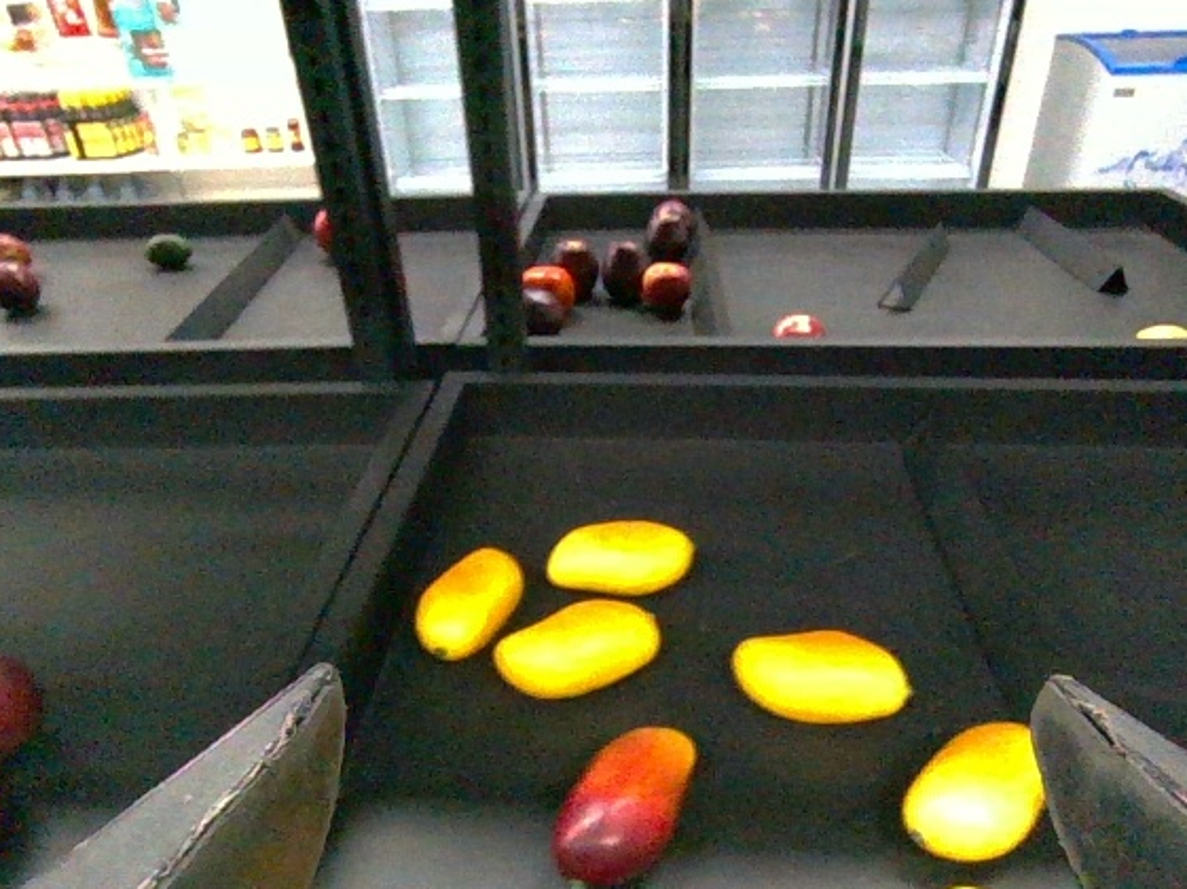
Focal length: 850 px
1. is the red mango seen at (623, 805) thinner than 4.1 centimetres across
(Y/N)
N
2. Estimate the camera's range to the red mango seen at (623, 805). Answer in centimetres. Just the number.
50.6
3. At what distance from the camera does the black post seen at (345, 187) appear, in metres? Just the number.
0.824
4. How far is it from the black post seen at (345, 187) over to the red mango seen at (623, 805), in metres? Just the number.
0.649
